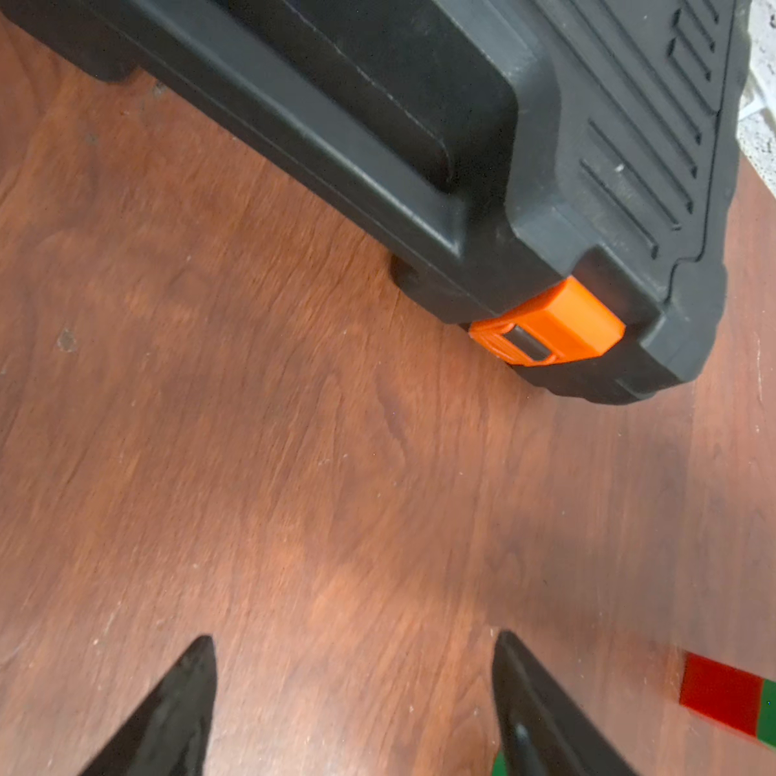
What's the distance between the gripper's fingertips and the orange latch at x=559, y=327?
The gap is 5.2 inches.
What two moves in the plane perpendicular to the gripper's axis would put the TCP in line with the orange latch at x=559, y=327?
The gripper should go 3.1 inches right and 1.4 inches up.
